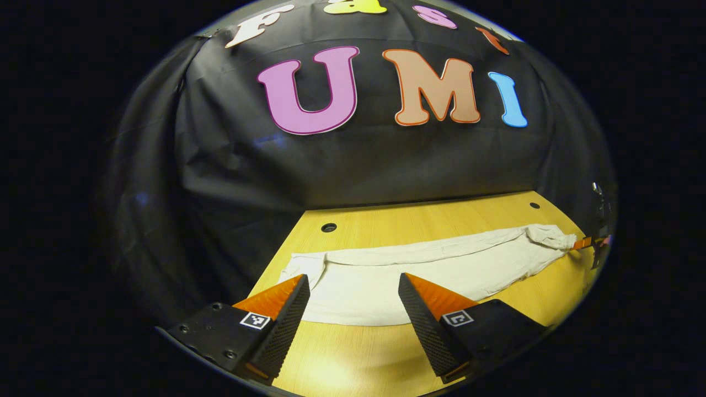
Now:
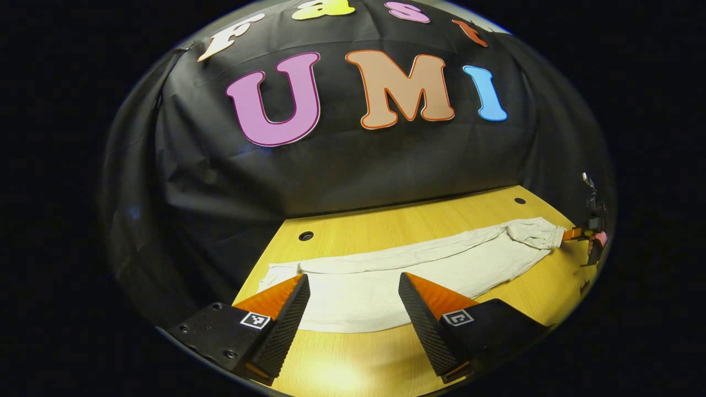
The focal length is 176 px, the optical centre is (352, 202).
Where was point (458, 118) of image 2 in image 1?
[483, 122]
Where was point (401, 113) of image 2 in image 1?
[433, 113]
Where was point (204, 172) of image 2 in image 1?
[227, 158]
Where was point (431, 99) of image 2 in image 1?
[460, 101]
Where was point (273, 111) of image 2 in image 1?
[307, 100]
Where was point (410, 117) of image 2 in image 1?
[441, 117]
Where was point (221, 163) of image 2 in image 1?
[246, 149]
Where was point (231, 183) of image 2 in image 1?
[255, 170]
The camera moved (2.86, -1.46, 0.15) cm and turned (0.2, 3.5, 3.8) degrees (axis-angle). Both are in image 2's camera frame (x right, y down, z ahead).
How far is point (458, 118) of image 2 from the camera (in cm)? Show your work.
Same point in image 1: (483, 122)
Lens distortion: too large to triangulate
Estimated depth ≈ 24.3 cm
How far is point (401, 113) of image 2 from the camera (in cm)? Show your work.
Same point in image 1: (433, 113)
Lens distortion: too large to triangulate
Estimated depth ≈ 24.8 cm
